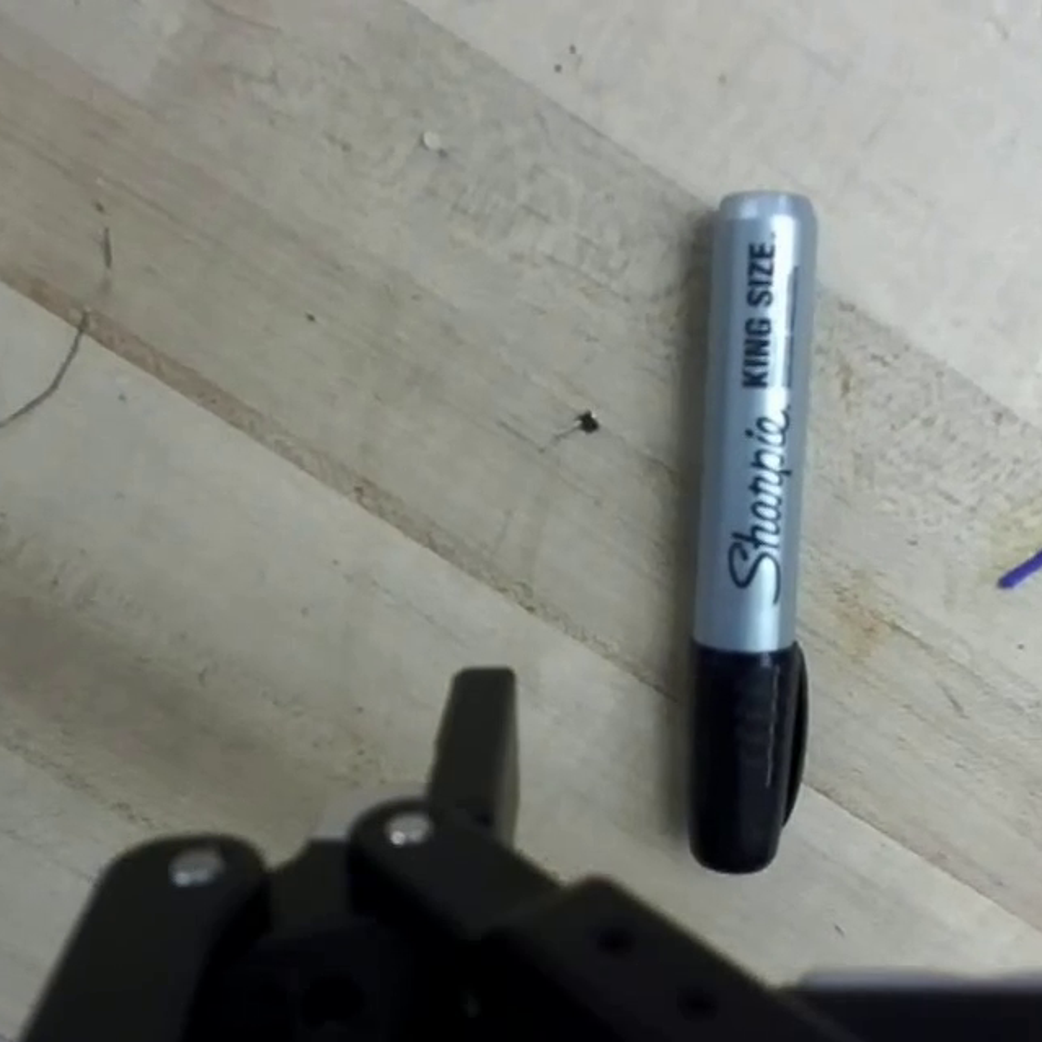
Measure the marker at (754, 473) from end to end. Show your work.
Physical size ≈ 13.8 cm
Edge pixels: (746, 872), (760, 193)
Size in pixels = √((760 − 746)² + (872 − 193)²) = 679 px
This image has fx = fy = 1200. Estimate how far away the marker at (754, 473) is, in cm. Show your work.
Distance from the camera = focal length × physical size / size in pixels = 1200 × 13.8 / 679 = 24.4 cm
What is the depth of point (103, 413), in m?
0.256
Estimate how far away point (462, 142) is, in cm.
24.4
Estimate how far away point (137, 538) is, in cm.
26.2
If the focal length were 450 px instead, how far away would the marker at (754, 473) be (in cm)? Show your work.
Distance from the camera = focal length × physical size / size in pixels = 450 × 13.8 / 679 = 9.1 cm
